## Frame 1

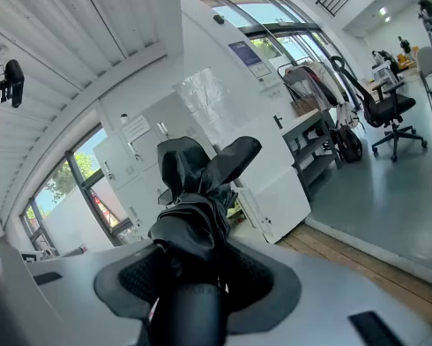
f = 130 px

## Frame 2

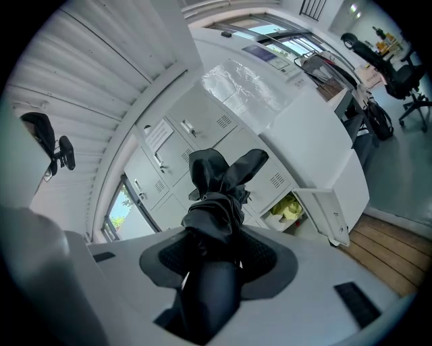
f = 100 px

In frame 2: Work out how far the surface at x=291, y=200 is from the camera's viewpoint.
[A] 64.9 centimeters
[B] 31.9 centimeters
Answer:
[A] 64.9 centimeters
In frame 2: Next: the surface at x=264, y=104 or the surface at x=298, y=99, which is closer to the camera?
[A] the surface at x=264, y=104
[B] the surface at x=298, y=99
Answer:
[B] the surface at x=298, y=99
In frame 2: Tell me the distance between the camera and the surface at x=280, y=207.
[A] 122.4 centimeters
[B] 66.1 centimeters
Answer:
[B] 66.1 centimeters
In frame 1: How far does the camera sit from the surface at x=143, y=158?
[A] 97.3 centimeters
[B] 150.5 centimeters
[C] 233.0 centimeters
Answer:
[A] 97.3 centimeters
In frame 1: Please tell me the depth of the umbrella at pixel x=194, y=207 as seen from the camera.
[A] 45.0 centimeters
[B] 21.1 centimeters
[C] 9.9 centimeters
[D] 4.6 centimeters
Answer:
[C] 9.9 centimeters
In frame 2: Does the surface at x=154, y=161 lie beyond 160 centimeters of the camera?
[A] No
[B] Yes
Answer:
[A] No
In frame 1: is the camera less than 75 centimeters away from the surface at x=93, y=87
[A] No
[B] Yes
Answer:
[A] No
